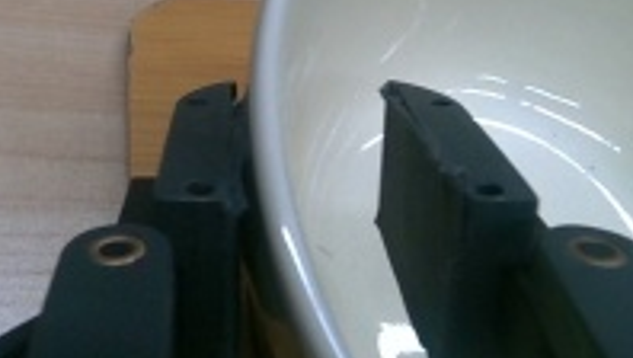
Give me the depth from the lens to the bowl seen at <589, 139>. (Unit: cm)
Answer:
Its depth is about 14.7 cm.
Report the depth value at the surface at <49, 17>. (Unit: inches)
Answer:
Roughly 5.7 in from the viewpoint.
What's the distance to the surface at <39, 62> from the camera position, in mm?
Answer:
The surface at <39, 62> sits about 140 mm away.
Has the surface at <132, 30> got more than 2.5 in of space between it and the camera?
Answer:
Yes.
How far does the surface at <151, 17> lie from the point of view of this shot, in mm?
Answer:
150 mm, roughly.
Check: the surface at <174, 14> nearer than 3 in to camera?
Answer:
No.
